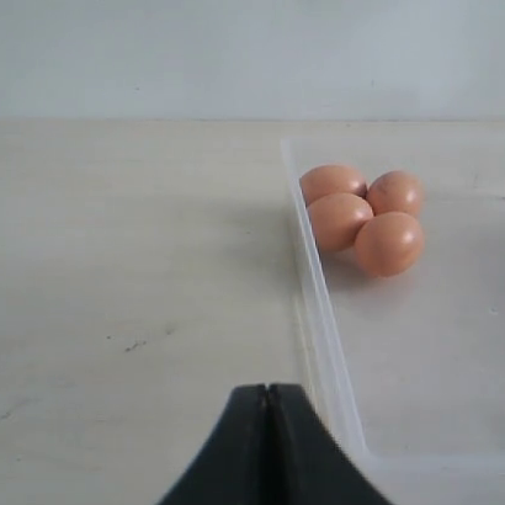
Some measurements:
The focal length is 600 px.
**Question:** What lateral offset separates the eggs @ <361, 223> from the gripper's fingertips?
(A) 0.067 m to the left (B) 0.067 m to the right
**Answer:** (B)

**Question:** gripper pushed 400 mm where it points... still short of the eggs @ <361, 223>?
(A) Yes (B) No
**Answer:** (B)

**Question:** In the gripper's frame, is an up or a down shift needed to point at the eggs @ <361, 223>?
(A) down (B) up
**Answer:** (A)

